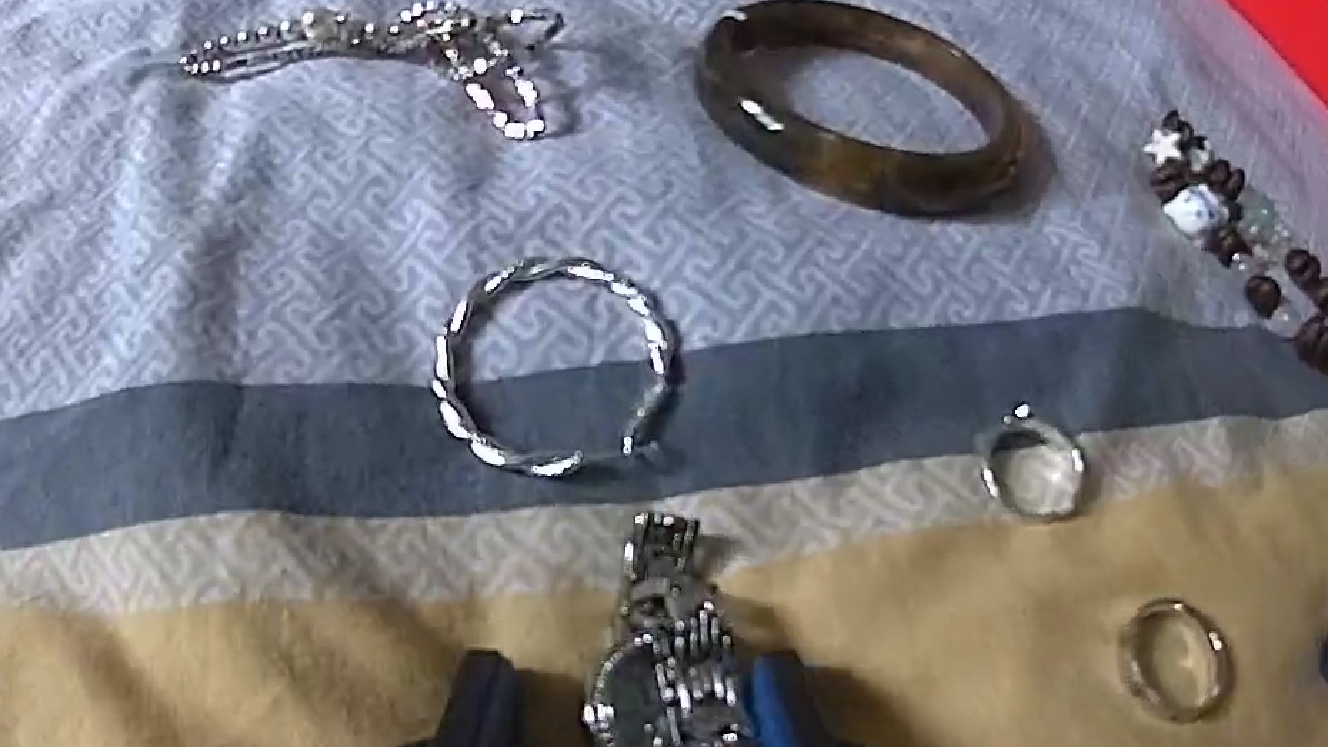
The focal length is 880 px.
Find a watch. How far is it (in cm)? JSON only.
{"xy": [666, 714], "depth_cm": 11.2}
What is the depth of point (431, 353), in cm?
14.1
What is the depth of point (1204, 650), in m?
0.12
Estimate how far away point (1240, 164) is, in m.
0.20
